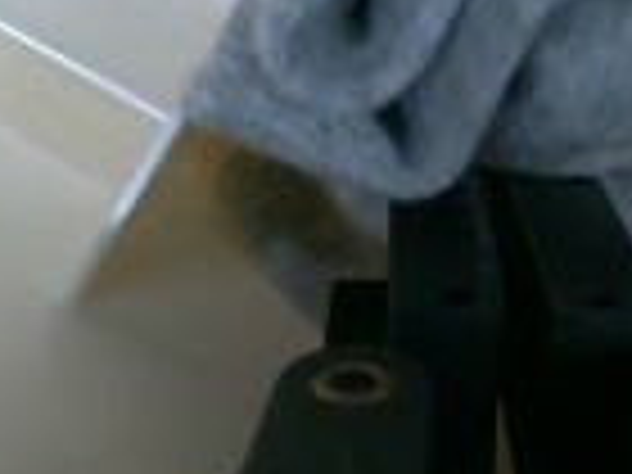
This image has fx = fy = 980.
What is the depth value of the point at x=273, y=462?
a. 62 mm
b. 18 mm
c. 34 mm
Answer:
a. 62 mm
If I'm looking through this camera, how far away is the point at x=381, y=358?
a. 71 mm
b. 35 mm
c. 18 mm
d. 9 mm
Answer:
a. 71 mm
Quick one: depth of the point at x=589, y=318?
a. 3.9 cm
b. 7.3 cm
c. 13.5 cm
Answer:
b. 7.3 cm
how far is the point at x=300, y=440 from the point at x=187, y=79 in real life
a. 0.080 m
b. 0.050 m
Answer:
a. 0.080 m
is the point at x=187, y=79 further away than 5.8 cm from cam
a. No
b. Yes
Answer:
b. Yes
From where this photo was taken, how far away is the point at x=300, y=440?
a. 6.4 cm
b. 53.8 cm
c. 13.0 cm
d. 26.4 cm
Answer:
a. 6.4 cm
